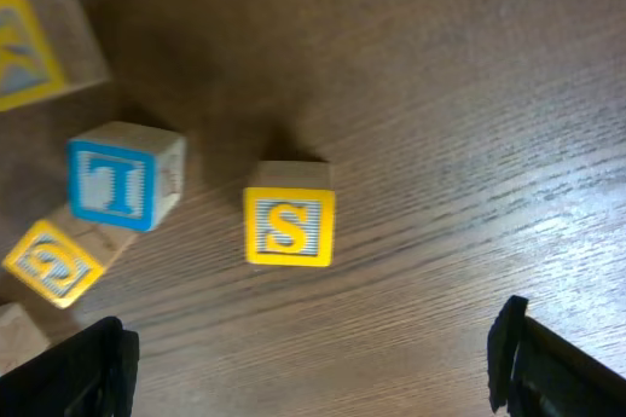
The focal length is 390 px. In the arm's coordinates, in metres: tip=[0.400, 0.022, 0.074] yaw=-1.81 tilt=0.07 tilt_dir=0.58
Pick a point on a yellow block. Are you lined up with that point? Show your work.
Yellow block: pixel (289, 213)
Going straight down, the gripper lands at: (300, 240)
Offset right in the picture ~ -0.005 m
Offset up in the picture ~ 0.010 m
Picture right, in the arm's axes = (cos(yaw), sin(yaw)) = (cos(-1.81), sin(-1.81)) = (-0.237, -0.972)
Picture up, in the arm's axes = (-sin(yaw), cos(yaw)) = (0.972, -0.237)
Move = offset right * picture right + offset up * picture up = -0.005 * (-0.237, -0.972) + 0.010 * (0.972, -0.237) = (0.011, 0.002) m
Goal = tip + move = (0.400, 0.022) + (0.011, 0.002) = (0.411, 0.024) m
Length of the move = sqrt(0.011**2 + 0.002**2) = 0.011 m
Lined up (within 0.02 m)? 0.011 < 0.02, so yes
